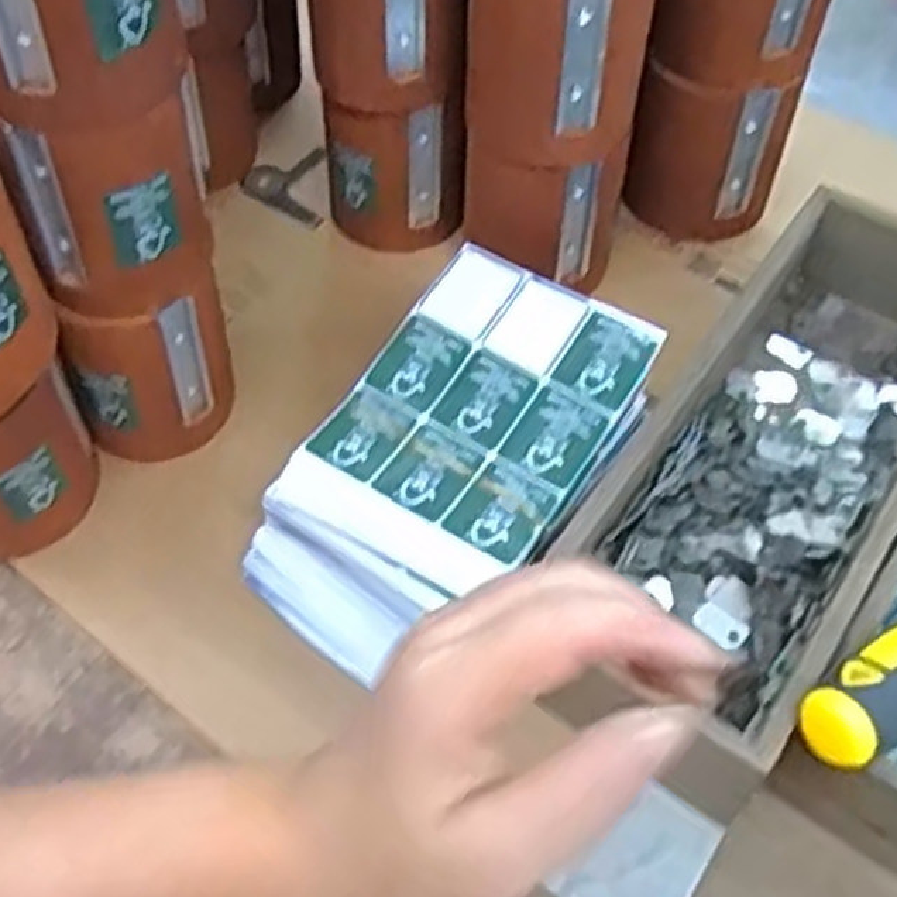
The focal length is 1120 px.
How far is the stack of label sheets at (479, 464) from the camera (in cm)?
49.3
